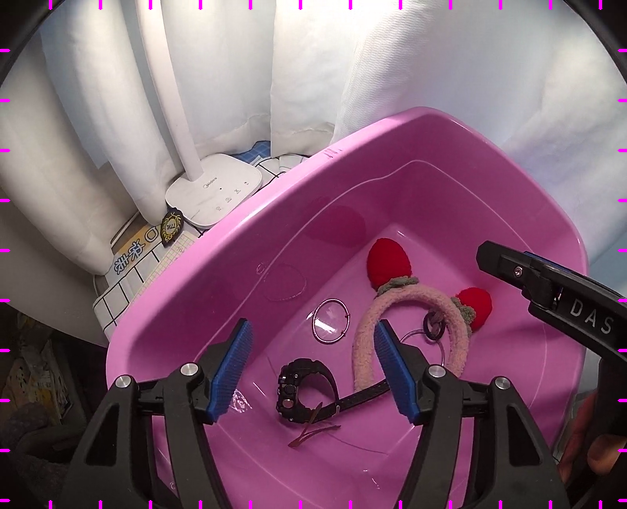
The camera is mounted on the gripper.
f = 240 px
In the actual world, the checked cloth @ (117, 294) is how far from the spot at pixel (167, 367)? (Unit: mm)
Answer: 271
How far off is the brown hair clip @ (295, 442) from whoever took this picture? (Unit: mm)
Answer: 207
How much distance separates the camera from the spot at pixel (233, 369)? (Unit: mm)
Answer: 86
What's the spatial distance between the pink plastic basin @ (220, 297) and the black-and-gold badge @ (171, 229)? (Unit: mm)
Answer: 261
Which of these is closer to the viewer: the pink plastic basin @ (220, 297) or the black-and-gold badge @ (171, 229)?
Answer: pink plastic basin
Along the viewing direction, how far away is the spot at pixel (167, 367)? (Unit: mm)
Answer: 111
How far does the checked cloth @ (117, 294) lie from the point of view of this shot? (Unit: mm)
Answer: 275
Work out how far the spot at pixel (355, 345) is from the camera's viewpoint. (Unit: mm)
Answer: 249
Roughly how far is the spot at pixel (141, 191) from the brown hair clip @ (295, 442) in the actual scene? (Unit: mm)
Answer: 374
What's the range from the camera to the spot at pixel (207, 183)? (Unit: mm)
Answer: 350
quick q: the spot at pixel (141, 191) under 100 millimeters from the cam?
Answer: nope
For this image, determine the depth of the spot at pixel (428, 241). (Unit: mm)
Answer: 321
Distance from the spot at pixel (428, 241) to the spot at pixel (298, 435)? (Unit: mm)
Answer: 306
